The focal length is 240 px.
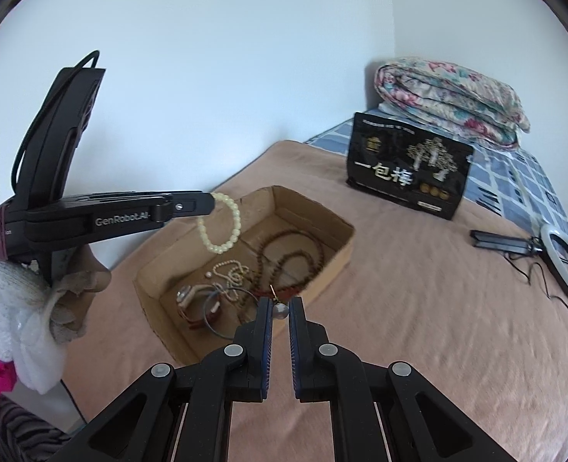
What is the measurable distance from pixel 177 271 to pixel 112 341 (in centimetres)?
15.4

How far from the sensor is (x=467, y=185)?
48.9cm

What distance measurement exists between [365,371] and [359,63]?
43.12 inches

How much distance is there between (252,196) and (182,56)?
303 mm

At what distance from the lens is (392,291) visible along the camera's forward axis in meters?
0.289

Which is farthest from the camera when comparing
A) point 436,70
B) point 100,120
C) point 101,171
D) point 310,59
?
point 436,70

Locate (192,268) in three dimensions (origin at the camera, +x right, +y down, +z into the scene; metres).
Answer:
(-0.135, 0.055, 0.331)

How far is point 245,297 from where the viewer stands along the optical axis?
29.2 centimetres

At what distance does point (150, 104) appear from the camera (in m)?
0.322

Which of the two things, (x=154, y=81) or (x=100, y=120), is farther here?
(x=154, y=81)

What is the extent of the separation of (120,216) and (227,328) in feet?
0.687

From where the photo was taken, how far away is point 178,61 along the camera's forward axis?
31.8 cm

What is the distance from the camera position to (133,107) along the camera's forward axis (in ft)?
0.983

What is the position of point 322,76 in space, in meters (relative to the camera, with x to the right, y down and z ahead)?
(0.127, -0.506, 0.650)

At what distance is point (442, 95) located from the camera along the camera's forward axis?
2.351 feet

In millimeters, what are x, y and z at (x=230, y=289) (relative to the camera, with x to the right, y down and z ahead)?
(-71, 77, 304)

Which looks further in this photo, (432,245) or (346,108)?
(346,108)

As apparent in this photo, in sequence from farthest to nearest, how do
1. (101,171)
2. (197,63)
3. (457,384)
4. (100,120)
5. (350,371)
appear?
(197,63)
(101,171)
(100,120)
(457,384)
(350,371)

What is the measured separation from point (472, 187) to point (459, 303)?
40.5cm

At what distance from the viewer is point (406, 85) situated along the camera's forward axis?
78.4 centimetres

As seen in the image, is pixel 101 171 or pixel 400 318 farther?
pixel 101 171

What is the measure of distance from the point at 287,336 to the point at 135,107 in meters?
0.420

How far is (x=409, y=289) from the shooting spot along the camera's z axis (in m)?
0.287
